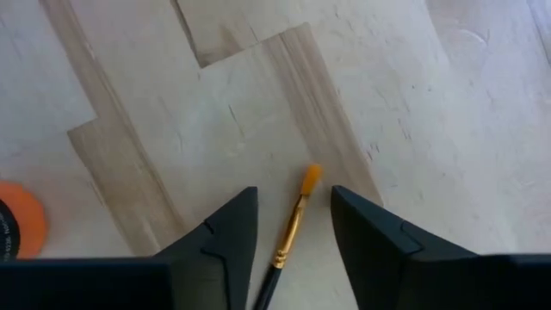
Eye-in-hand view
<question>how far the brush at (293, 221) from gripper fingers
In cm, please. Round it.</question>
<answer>1 cm from the fingertips.</answer>
